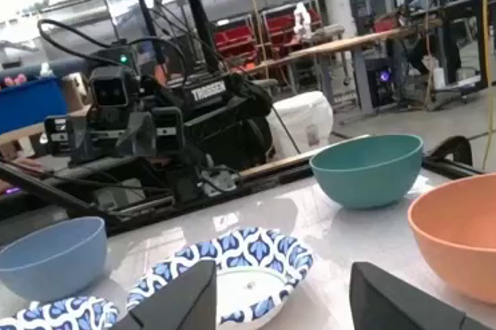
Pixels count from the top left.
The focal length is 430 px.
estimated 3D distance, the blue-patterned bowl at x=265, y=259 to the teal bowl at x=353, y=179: 17 centimeters.
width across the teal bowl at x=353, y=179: 13 centimeters.
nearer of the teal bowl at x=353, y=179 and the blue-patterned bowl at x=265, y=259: The blue-patterned bowl.
